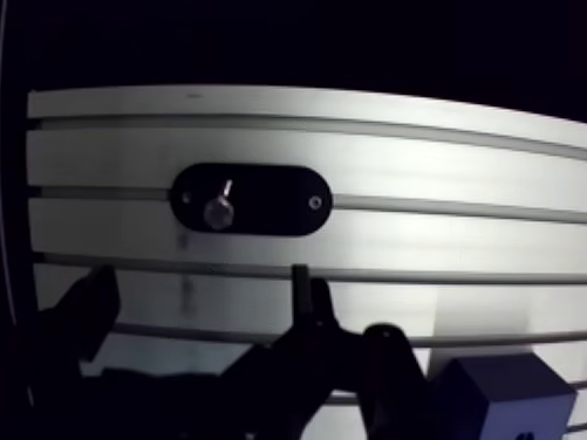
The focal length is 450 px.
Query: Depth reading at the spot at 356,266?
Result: 30.2cm
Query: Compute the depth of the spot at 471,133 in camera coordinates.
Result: 29.6cm
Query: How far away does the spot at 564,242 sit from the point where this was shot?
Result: 30.3cm
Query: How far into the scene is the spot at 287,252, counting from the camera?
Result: 30.0cm
